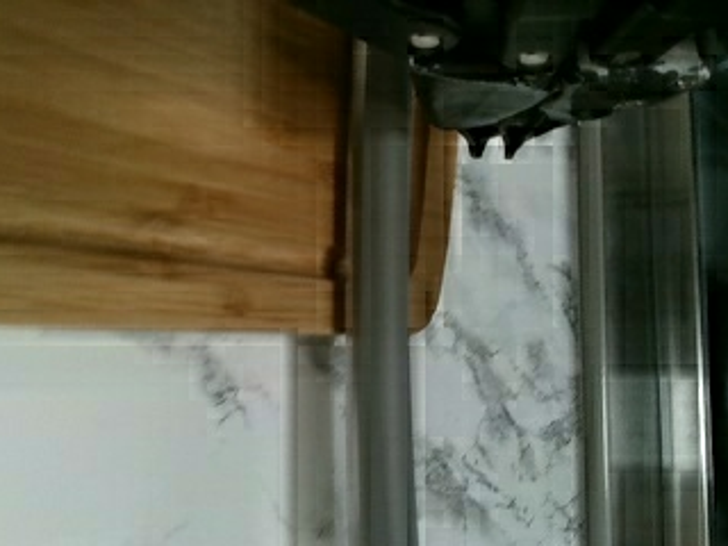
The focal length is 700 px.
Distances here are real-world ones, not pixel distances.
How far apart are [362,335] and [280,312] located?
2.2cm

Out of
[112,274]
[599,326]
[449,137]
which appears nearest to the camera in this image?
[112,274]

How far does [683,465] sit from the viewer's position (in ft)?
1.00

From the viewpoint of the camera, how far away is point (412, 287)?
211 mm

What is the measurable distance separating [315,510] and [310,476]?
1.0 centimetres

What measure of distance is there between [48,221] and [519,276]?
0.20 m

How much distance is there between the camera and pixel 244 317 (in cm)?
16.5

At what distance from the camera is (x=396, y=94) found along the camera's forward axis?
0.18 meters

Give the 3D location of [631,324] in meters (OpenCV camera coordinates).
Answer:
(0.121, 0.023, 0.318)

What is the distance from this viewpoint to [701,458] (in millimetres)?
302

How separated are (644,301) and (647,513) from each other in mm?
93

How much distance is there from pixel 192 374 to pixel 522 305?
0.16 meters

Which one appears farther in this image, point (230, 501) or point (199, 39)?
point (230, 501)

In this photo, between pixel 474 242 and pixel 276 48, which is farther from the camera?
pixel 474 242

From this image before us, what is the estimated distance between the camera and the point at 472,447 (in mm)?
263

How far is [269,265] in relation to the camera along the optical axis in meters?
0.17

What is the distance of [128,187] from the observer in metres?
0.15

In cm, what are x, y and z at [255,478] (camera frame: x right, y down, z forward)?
(-2.9, 5.5, 18.8)

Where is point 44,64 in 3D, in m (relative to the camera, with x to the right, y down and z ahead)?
(-0.061, -0.040, 0.135)

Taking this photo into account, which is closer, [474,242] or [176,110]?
[176,110]

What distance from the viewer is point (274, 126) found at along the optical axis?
17.6 centimetres

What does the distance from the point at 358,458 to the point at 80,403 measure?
0.221 ft

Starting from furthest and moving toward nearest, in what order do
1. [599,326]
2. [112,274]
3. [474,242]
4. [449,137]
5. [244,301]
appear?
[599,326] > [474,242] > [449,137] > [244,301] > [112,274]
